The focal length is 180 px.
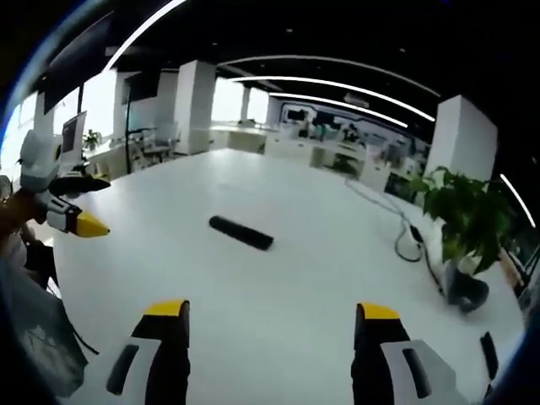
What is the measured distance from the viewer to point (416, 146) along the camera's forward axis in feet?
10.601

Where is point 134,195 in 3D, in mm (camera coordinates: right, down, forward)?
(-450, -72, 457)

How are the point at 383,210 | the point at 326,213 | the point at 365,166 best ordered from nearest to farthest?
the point at 326,213 < the point at 383,210 < the point at 365,166

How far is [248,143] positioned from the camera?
125.07 inches

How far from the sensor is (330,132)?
3588mm

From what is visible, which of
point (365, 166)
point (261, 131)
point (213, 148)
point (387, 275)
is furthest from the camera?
point (213, 148)

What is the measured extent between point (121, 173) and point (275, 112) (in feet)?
15.683

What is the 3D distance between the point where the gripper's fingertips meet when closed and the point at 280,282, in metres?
0.168

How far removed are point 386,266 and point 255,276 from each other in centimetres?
30.8

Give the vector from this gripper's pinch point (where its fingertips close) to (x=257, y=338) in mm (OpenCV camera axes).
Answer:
(-29, 105, 67)

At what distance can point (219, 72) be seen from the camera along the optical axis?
128.36 inches

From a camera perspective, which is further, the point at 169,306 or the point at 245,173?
the point at 245,173

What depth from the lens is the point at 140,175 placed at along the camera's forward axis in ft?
1.995

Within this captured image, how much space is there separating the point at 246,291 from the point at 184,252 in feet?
0.469

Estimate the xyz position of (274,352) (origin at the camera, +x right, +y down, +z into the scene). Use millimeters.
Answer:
(4, 173, 180)

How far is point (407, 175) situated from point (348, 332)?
2.923m

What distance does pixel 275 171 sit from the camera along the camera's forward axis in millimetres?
824

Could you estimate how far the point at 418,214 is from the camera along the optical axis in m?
0.697

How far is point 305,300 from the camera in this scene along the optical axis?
25.8 cm

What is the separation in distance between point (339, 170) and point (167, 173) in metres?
3.201

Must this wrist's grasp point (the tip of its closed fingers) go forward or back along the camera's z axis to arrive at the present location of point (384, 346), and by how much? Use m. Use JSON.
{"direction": "back", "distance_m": 0.075}

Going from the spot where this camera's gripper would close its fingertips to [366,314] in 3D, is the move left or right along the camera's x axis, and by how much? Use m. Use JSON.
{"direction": "right", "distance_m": 0.043}

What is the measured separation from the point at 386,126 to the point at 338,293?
5.193 m

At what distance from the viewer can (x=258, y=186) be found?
2.081 feet

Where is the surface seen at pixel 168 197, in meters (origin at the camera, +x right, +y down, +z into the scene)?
(-0.311, -0.058, 0.472)

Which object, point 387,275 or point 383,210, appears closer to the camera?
point 387,275

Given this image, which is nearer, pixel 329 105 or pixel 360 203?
pixel 360 203
